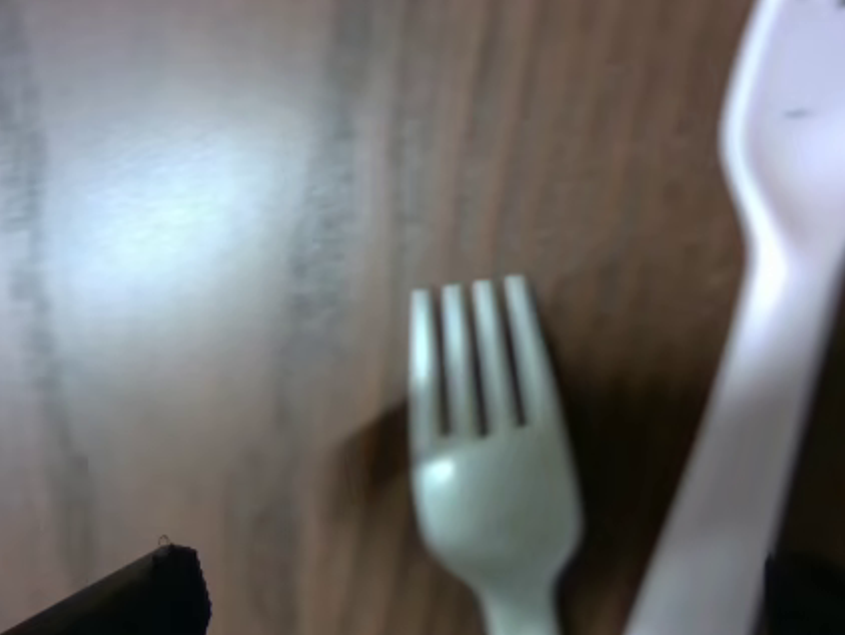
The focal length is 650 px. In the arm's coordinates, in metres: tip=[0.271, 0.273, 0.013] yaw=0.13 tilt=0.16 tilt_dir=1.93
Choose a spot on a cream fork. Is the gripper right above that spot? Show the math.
Cream fork: pixel (493, 473)
Spot straight below the gripper: (476, 514)
Offset right in the image ~ 0.003 m
Offset up in the image ~ 0.008 m
Image right, in the arm's axes = (cos(yaw), sin(yaw)) = (cos(0.13), sin(0.13)) = (0.992, 0.130)
Image up, in the arm's axes = (-sin(yaw), cos(yaw)) = (-0.130, 0.992)
Move = offset right * image right + offset up * image up = 0.003 * (0.992, 0.130) + 0.008 * (-0.130, 0.992) = (0.002, 0.008) m
Goal = tip + move = (0.271, 0.273) + (0.002, 0.008) = (0.273, 0.281) m
Distance to move = sqrt(0.002**2 + 0.008**2) = 0.008 m
Lined up (within 0.02 m)? 0.008 < 0.02, so yes
